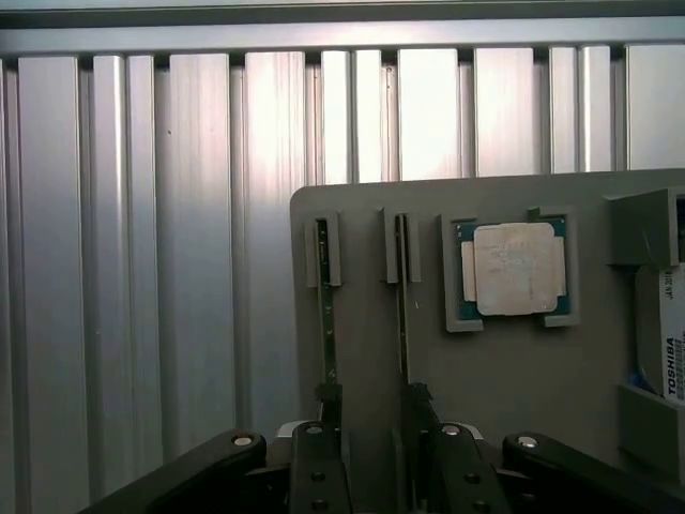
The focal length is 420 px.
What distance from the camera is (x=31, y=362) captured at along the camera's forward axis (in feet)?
0.731

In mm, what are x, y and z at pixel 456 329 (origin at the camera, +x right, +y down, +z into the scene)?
(55, 32, 201)

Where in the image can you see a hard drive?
(670, 348)

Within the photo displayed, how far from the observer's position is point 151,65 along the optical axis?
223mm

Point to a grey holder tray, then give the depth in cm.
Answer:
[364, 213], 21.2 cm

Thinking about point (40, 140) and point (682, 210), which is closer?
point (682, 210)

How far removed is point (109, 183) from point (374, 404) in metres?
0.180

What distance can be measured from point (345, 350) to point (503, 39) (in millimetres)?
183

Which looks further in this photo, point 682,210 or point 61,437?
point 61,437

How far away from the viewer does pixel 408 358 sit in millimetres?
202

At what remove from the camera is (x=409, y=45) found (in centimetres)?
22.2

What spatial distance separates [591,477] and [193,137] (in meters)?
0.219

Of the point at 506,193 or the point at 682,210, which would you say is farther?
the point at 506,193

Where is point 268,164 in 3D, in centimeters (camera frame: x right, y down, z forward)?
(-3.8, -5.2, 22.2)

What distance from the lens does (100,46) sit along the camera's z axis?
22.1 cm

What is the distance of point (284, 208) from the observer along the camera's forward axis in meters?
0.221

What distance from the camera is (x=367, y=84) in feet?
0.728

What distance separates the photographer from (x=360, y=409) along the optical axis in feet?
0.691

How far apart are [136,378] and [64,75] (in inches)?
6.55

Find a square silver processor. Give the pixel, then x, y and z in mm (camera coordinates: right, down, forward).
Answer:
(517, 268), at (83, 3, 198)
